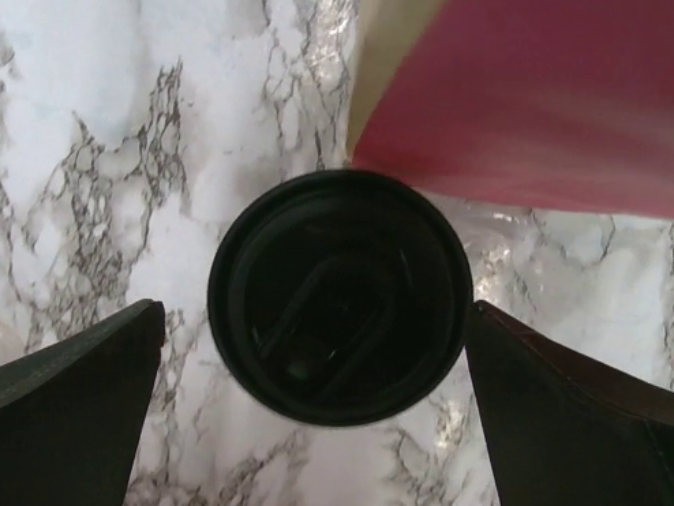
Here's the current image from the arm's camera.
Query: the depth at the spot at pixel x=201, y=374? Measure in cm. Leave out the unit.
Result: 27.9
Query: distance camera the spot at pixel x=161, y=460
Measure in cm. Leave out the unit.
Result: 28.6
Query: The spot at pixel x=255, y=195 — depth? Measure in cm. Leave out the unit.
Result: 26.6
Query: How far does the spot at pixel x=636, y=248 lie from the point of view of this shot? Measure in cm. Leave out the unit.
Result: 27.0
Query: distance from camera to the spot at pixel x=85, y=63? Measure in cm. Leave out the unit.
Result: 25.6
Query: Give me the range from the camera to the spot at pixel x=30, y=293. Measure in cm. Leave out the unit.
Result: 27.3
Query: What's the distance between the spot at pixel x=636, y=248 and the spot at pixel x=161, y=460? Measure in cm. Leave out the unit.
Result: 27.2
